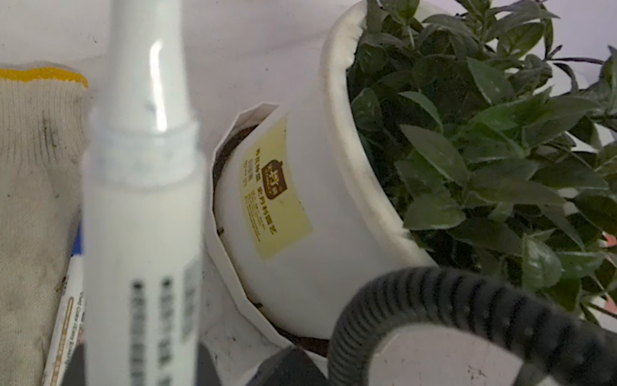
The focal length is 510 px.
Operator: Out of the spot at pixel (589, 99) and the spot at pixel (279, 166), which one is the farther away? Answer in a sentence.
Robot: The spot at pixel (279, 166) sits farther back.
Operator: Out of the spot at pixel (283, 147) and the spot at pixel (434, 196), which one is the farther away? Answer in a sentence.
Robot: The spot at pixel (283, 147) sits farther back.
Operator: Out of the spot at pixel (489, 226) and the spot at pixel (267, 293), which one is the farther away? Answer in a sentence.
Robot: The spot at pixel (267, 293) sits farther back.
Operator: How far back from the lens is the spot at pixel (60, 307)? Answer in a sentence.
Robot: It's roughly 10.0 inches from the lens.
Operator: how far away is the spot at pixel (434, 196) from the spot at pixel (60, 307)
Answer in a sentence.
Robot: It comes to 7.1 inches.
